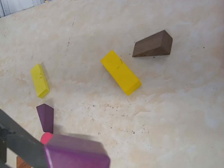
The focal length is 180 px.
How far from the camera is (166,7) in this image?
0.365 m

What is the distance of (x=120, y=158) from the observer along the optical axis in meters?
0.277

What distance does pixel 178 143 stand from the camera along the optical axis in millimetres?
259

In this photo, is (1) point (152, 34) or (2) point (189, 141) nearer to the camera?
(2) point (189, 141)

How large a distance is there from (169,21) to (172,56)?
0.067 m

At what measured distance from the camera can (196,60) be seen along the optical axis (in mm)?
301

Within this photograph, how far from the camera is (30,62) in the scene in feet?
1.556

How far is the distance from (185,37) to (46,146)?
0.314 meters

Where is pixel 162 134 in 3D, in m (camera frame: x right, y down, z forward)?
(0.072, 0.072, 0.272)

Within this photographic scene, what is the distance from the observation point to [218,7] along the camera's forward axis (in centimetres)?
32.5

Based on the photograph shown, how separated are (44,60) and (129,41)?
0.732 ft

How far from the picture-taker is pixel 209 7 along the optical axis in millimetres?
331

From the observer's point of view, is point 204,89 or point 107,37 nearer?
point 204,89

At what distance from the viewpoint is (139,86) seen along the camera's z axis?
31.9cm

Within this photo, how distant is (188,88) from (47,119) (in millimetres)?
254

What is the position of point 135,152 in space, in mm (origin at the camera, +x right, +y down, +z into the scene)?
(35, 100, 274)

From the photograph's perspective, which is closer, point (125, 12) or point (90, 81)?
point (90, 81)

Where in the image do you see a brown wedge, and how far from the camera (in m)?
(153, 44), 0.321 m

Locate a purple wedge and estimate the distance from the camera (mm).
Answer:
[45,113], 342 mm
